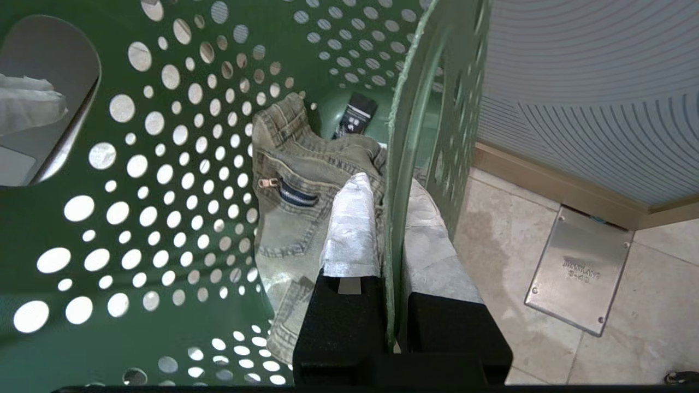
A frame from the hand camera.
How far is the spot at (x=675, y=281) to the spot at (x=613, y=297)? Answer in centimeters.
13.1 cm.

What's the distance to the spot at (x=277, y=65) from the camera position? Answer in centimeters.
35.8 cm.

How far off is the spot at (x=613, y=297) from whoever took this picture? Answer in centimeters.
71.6 cm.

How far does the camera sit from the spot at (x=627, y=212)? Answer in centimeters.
62.3 cm.

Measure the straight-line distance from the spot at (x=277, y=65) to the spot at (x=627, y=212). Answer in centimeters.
65.5 cm.

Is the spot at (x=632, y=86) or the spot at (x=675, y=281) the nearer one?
The spot at (x=632, y=86).

